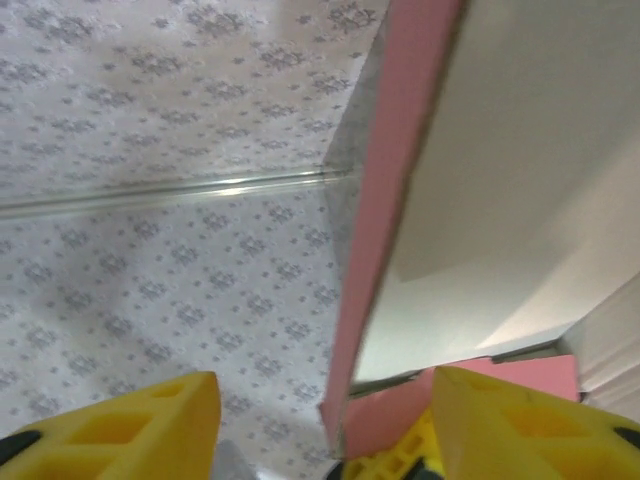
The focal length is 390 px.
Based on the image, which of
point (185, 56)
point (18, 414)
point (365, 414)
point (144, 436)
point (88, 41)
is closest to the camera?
point (144, 436)

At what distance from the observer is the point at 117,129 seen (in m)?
0.517

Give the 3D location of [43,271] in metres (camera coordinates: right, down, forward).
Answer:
(-0.509, 0.057, 0.708)

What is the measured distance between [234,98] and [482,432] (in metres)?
0.488

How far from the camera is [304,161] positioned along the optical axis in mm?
745

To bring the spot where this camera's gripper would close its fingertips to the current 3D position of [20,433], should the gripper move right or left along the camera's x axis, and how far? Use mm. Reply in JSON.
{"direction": "left", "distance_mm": 51}

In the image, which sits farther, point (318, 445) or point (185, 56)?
point (318, 445)

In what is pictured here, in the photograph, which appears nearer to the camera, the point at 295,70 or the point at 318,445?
the point at 295,70

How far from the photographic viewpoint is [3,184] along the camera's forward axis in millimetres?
634

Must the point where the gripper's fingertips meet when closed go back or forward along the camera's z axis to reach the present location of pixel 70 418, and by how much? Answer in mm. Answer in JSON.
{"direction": "back", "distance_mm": 24}

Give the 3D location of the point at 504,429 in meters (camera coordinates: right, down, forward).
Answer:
(0.030, 0.031, 0.063)

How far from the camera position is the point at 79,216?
0.732 metres

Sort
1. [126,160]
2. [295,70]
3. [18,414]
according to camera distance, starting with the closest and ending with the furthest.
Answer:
[295,70]
[126,160]
[18,414]

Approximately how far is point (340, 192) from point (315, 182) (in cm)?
15.4

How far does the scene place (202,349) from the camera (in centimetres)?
72.6

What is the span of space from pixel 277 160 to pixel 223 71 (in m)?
0.298

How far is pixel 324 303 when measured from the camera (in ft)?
2.540

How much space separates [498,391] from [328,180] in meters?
0.675

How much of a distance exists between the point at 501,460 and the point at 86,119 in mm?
560

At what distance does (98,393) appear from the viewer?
0.687 meters

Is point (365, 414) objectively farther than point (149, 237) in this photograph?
No

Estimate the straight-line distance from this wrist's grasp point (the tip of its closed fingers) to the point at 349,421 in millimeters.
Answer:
89

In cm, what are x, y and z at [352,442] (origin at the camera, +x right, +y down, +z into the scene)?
(1.4, 9.2, 17.6)

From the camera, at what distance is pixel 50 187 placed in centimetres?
67.4

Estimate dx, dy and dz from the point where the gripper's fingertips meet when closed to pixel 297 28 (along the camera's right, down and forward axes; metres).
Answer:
(-0.024, -0.242, 0.285)

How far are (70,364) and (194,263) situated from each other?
27.6cm

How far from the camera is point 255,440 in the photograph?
712mm
